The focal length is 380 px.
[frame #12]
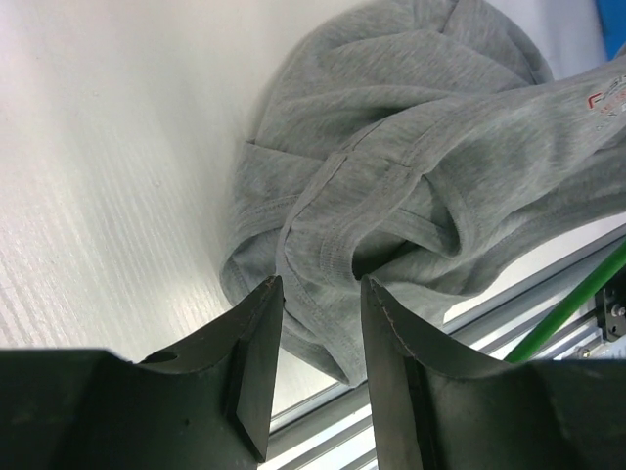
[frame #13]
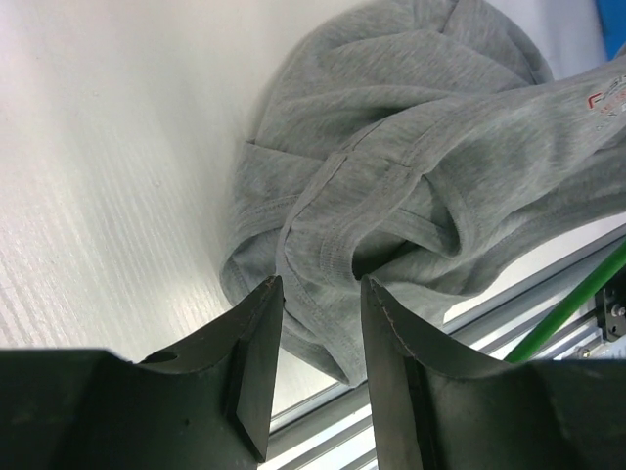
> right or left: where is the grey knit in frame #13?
right
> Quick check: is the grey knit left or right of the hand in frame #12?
right
